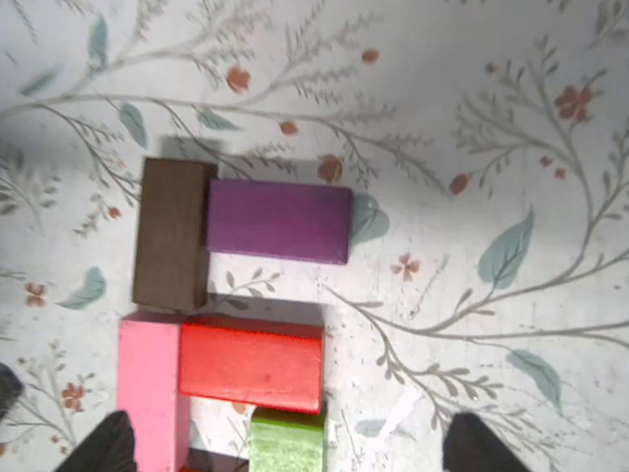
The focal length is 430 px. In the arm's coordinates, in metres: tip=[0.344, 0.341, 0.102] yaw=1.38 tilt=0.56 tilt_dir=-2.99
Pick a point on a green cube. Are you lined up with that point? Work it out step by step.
Green cube: pixel (285, 458)
Where the gripper would land: (343, 331)
Gap right in the picture ~ -0.022 m
Gap up in the picture ~ -0.045 m
Picture right, in the arm's axes = (cos(yaw), sin(yaw)) = (cos(1.38), sin(1.38)) = (0.190, 0.982)
Picture up, in the arm's axes = (-sin(yaw), cos(yaw)) = (-0.982, 0.190)
Move = gap right * picture right + gap up * picture up = -0.022 * (0.190, 0.982) + (-0.045) * (-0.982, 0.190) = (0.040, -0.030) m
New position = tip + move = (0.344, 0.341) + (0.040, -0.030) = (0.384, 0.311) m
Distance to move = sqrt(0.040**2 + (-0.030)**2) = 0.050 m
Lined up (within 0.02 m)? 0.050 >= 0.02, so no
